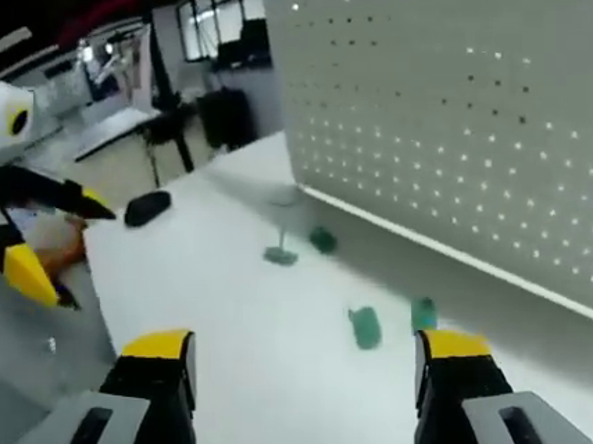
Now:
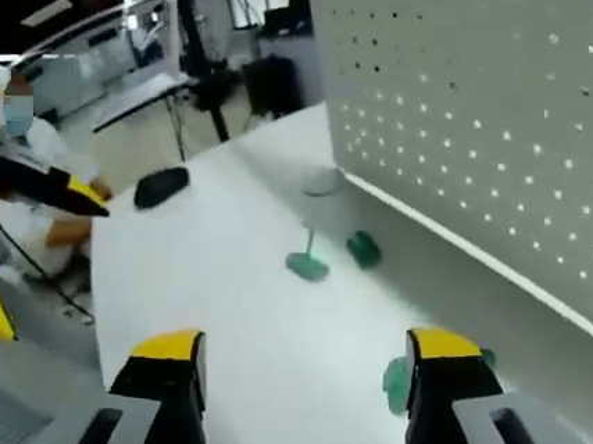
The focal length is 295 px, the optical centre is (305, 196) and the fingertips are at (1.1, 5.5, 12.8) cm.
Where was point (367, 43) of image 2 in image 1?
[323, 73]
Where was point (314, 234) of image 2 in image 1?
[284, 232]
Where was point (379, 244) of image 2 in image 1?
[335, 236]
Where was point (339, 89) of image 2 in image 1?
[296, 116]
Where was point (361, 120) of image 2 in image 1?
[316, 142]
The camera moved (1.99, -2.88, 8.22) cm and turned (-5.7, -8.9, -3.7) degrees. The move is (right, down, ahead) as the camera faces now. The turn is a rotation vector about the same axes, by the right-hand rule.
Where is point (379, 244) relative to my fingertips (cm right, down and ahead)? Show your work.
In image 1: (335, 236)
Lens distortion: small
Corrected for the turn = (335, 236) rotated by (5.7, 8.9, 3.7) degrees = (380, 210)
Disparity in y = 210 − 244 = -34 px
Pixels from centre = 210 − 196 = 14 px
Depth = (focal length × move down − pixels from centre × move ahead) ÷ disparity = (295 × (-2.88) − 14 × 8.22) ÷ (-34) = (-849.6 − 115.08) ÷ (-34) = -964.68 ÷ (-34) = 28.4 cm
Right of the camera ≈ 7.4 cm
Down from the camera ≈ 4.8 cm
From the fingertips = (right, down, depth) − fingertips = (7.4, 4.8, 28.4) − (1.1, 5.5, 12.8) = (6.3, -0.7, 15.6) cm
Between the fingers? no
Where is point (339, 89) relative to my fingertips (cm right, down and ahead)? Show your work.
In image 1: (296, 116)
Lens distortion: too large to triangulate
Depth ≈ 30.9 cm
Right of the camera ≈ 3.8 cm
Down from the camera ≈ -11.8 cm
From the fingertips = (right, down, depth) − fingertips = (3.8, -11.8, 30.9) − (1.1, 5.5, 12.8) = (2.7, -17.3, 18.1) cm
Between the fingers? no
